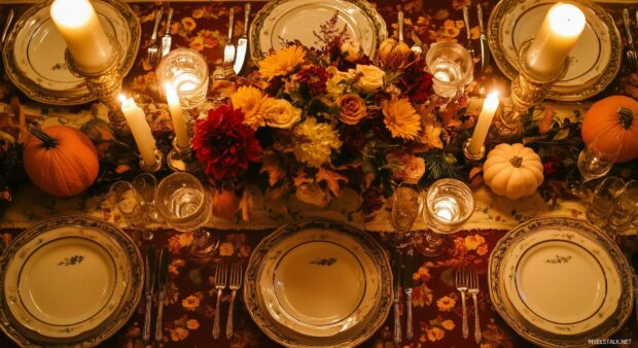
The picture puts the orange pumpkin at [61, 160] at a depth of 1.63 meters.
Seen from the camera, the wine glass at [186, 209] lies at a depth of 1.66 meters.
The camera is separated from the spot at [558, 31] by 1.55 meters.
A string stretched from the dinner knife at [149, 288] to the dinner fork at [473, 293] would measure 0.60 meters.
